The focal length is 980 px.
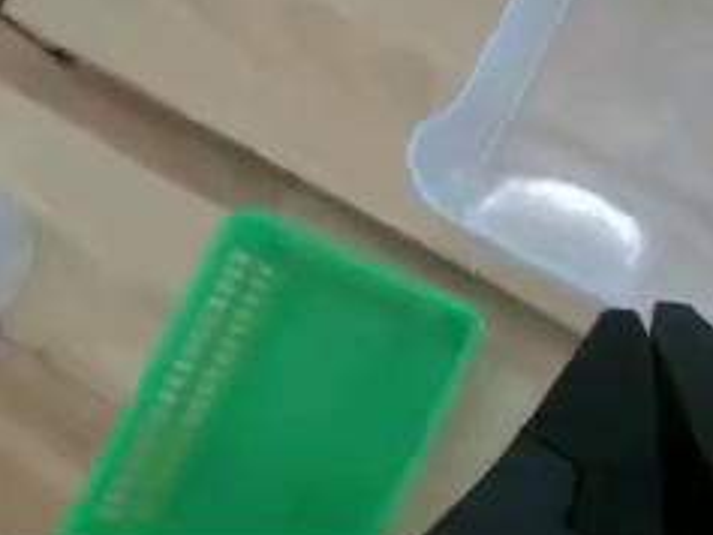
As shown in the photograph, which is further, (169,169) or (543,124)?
(169,169)

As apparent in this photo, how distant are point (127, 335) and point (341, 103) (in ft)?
0.483

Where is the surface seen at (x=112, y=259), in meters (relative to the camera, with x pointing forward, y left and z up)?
(0.484, 0.110, 0.005)

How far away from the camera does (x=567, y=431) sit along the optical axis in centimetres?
7.4

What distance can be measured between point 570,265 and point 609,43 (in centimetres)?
10.1

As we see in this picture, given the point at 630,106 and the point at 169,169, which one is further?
the point at 169,169

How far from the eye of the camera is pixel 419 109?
1.384ft

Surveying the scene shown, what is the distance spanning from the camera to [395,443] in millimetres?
438

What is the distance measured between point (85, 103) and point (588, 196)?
25.5cm

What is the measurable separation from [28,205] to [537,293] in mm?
253

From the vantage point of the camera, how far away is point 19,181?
1.648ft

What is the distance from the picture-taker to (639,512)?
0.205 ft

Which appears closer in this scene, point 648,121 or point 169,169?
point 648,121

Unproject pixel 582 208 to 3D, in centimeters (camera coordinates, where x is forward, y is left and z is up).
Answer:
(39.9, -9.5, 2.5)

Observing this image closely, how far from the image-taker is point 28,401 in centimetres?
47.9

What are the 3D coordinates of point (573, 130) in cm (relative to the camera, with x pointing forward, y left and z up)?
(40.6, -9.3, 5.9)

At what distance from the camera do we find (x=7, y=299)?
49.3 centimetres

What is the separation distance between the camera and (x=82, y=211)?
19.37 inches

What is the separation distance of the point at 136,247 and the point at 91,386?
0.065 meters

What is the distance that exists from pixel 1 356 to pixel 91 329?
43 mm

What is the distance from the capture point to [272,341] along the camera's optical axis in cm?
45.6
